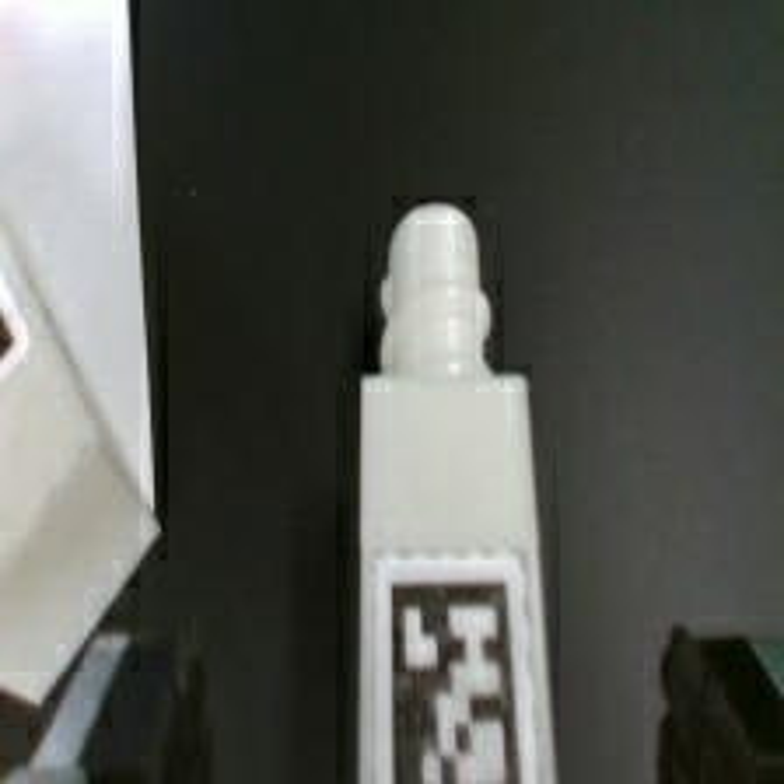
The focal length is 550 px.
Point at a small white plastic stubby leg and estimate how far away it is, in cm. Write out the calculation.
Location: (456, 684)
Endpoints: (362, 493), (533, 493)
Size in the image = 533 - 362 = 171 px
Actual size: about 2.9 cm
Distance from the camera = focal length * actual size / size in the image = 550 * 2.9 / 171 = 9.3 cm
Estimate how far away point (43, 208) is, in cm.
14.3
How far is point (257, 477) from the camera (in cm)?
12.6
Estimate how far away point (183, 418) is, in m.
0.129
